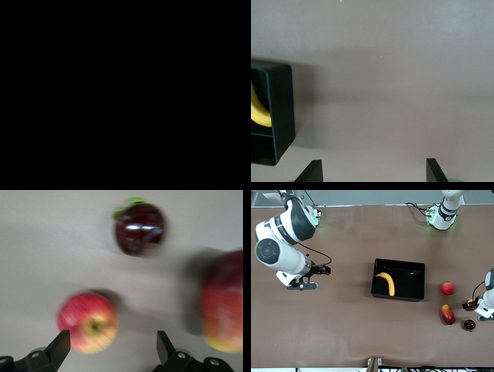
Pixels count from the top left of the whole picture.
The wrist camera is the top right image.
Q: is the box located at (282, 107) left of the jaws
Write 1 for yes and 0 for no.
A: 1
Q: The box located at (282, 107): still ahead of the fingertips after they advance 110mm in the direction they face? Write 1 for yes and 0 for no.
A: 1
